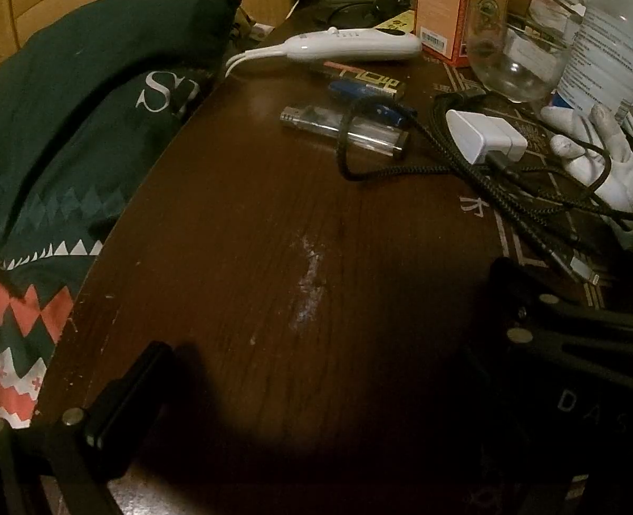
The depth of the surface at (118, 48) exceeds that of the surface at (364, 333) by 0.083 meters.
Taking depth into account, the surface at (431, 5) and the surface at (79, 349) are 0.398 meters apart.
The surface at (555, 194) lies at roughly 0.165 meters from the camera.
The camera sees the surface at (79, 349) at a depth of 0.110 meters.
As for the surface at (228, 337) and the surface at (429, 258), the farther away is the surface at (429, 258).
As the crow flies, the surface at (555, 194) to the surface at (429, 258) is 0.115 meters.
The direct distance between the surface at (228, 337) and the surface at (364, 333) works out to 0.051 meters.
